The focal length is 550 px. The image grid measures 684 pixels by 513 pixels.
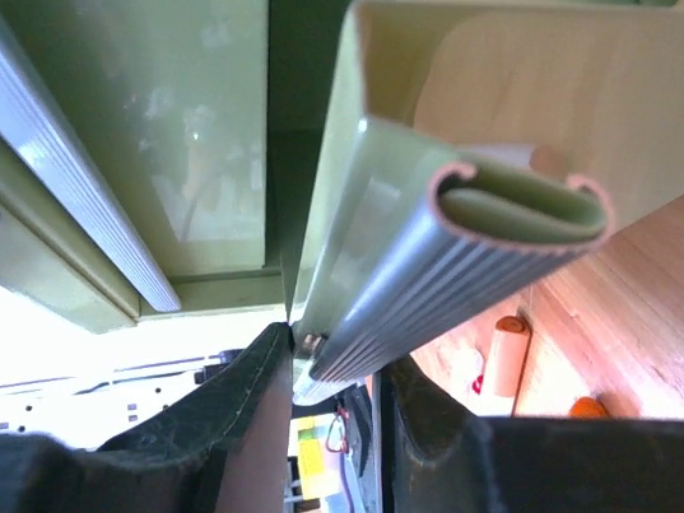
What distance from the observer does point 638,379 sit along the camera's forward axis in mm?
139

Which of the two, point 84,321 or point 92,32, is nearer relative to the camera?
point 92,32

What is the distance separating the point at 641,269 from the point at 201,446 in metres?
0.12

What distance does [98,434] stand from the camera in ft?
1.65

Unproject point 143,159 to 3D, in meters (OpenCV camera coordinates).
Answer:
(-0.047, -0.023, 0.132)

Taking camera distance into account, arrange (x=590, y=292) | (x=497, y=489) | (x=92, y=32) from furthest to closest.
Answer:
(x=590, y=292) > (x=92, y=32) > (x=497, y=489)

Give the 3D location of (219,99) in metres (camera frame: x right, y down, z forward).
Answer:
(-0.026, -0.033, 0.117)

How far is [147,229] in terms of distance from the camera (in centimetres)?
16.9

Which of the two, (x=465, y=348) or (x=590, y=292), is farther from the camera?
(x=465, y=348)

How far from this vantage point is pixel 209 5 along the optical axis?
93 mm

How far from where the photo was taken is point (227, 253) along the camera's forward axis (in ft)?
0.68

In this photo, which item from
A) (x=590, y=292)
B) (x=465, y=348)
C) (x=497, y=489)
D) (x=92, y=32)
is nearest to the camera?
(x=497, y=489)

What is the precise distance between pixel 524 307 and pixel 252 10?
0.462ft

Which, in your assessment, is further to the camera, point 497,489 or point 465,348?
point 465,348

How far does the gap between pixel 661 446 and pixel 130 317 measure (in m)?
0.23

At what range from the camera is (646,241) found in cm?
13.1

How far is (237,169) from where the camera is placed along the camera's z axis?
5.81 inches

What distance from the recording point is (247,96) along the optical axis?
0.389 ft

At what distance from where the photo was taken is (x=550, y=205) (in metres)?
0.04

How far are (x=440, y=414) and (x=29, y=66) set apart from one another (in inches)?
3.42

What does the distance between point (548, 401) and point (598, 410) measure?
31 millimetres

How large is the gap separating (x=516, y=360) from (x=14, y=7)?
175mm

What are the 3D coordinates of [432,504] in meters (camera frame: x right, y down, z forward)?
(0.008, 0.022, 0.047)
